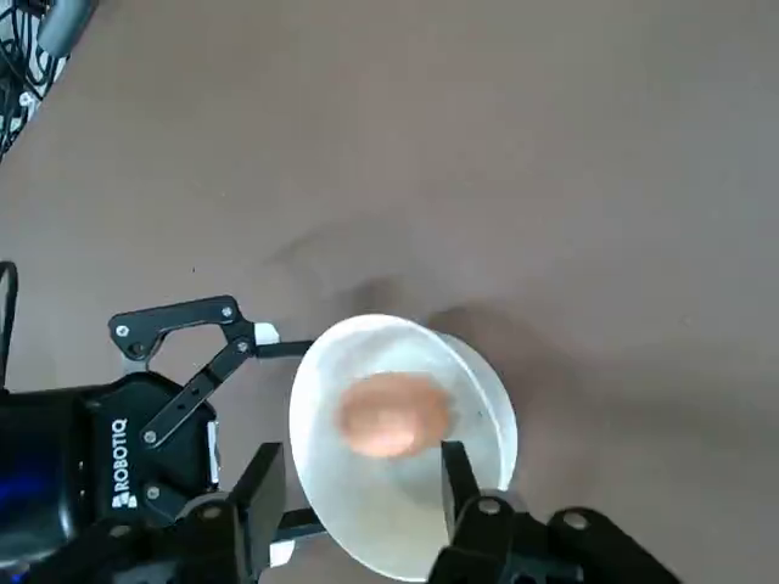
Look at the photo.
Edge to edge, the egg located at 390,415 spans 5 centimetres.
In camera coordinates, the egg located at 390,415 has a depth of 22 centimetres.
